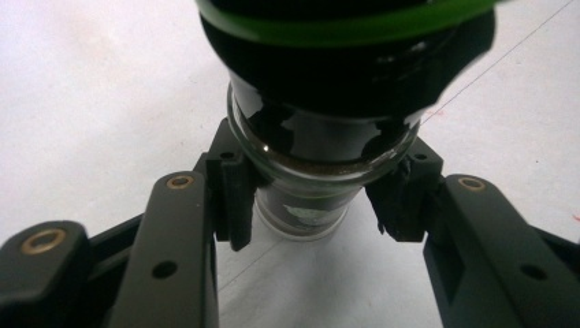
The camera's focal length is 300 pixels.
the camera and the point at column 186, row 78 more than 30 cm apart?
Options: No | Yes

No

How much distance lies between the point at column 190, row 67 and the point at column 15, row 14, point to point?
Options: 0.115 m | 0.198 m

0.115 m

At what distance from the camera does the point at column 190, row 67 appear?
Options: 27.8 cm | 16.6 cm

16.6 cm

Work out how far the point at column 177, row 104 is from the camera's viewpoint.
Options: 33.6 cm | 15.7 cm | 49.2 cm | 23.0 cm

15.7 cm

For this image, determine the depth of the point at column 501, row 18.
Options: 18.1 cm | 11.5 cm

18.1 cm

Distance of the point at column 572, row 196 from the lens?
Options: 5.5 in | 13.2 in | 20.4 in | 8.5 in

5.5 in

